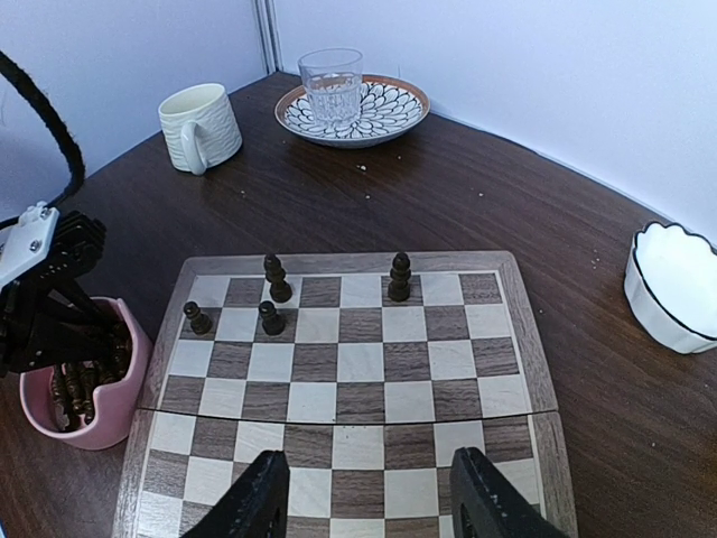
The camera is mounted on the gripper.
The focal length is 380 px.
For this image, determine the depth of point (504, 400). (in inches) Answer in JSON. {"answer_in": 8.8}
Depth reading at point (474, 83) in inches? Answer in JSON. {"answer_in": 18.9}
How far from the camera would you say point (308, 114) is in inches? Answer in JSON. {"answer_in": 20.0}
Which of point (288, 67) and point (530, 382) is the camera farther from? Answer in JSON. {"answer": "point (288, 67)"}
Which is further into the scene, point (122, 339) or point (505, 170)? Answer in JSON. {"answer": "point (505, 170)"}
Point (122, 339) to point (504, 400), how far in inches? Answer in JSON. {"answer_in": 11.5}
